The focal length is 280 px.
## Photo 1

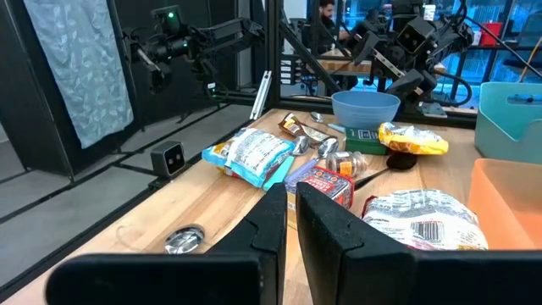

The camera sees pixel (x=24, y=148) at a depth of 2235 mm.
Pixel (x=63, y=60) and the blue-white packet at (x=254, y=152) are 2320 mm apart.
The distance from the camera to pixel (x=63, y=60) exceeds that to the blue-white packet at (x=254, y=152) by 1615 mm.
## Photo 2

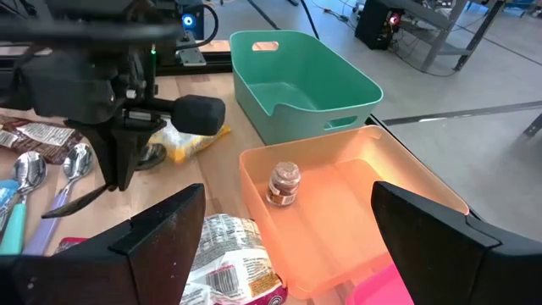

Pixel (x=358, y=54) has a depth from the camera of 3176 mm.
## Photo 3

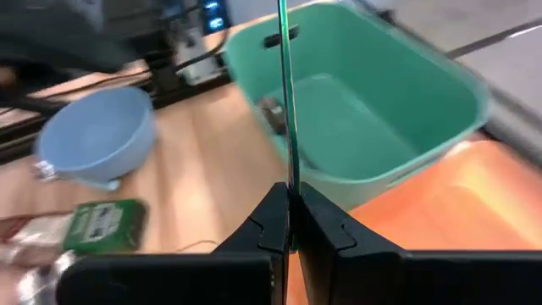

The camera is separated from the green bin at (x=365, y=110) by 411 mm.
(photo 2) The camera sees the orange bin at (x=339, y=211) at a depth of 400 mm.
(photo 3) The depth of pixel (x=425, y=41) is 1873 mm.
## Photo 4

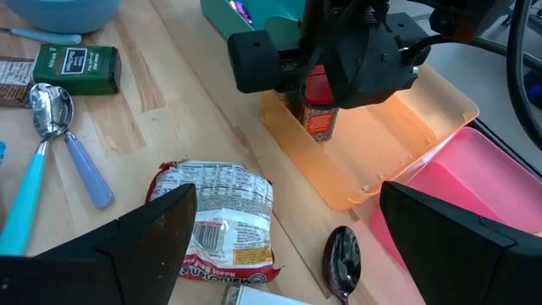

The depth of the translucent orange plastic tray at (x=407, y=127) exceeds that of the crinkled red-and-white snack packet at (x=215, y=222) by 178 mm.
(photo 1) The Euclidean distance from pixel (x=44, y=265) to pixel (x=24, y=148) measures 2629 mm.
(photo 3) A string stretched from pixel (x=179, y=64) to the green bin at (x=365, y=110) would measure 304 mm.
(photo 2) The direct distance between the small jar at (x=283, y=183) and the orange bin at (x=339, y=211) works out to 105 mm.
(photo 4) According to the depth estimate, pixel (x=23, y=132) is 294 mm from the camera.
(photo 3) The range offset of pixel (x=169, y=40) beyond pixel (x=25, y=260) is 80 mm.
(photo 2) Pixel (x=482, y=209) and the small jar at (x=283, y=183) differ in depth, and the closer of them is the small jar at (x=283, y=183).
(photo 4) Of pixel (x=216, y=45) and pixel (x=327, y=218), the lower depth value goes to pixel (x=327, y=218).
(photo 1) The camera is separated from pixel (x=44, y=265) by 294 mm.
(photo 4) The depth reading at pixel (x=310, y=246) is 292 mm.
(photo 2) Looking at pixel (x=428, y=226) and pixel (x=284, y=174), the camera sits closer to pixel (x=428, y=226).
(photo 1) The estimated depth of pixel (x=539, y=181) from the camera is 341 mm.
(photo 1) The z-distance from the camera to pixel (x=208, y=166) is 492 mm.
